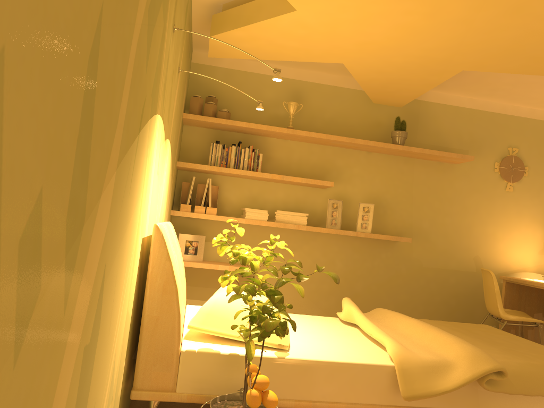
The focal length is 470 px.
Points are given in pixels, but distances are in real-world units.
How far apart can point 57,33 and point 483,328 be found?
3.20m

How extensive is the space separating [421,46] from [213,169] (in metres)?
1.83

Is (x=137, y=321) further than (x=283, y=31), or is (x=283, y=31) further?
(x=283, y=31)

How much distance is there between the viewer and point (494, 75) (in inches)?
155

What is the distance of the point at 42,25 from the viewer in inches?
22.0

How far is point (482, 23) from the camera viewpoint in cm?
255

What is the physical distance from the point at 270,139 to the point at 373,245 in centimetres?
136

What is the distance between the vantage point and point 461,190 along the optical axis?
14.9 feet

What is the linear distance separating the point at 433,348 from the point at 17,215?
2.19 metres

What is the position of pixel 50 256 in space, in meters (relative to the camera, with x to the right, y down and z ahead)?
(-0.33, 0.08, 0.70)

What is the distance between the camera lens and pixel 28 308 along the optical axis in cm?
64

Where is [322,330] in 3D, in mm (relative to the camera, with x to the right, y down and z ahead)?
(283, 714, 2655)

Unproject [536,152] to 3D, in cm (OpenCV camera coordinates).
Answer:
(263, -52, 469)

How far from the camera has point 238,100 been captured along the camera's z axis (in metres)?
4.23

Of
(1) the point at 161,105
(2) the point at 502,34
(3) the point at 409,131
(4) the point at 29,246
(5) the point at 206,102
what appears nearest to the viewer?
(4) the point at 29,246

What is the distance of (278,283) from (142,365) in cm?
83

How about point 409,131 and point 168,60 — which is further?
point 409,131

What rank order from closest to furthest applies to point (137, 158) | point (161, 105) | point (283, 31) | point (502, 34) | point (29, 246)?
point (29, 246) < point (137, 158) < point (161, 105) < point (502, 34) < point (283, 31)

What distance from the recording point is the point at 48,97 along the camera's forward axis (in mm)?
613

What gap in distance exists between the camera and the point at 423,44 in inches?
114

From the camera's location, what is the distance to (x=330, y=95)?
437 cm

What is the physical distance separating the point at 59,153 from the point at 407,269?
4.12 metres
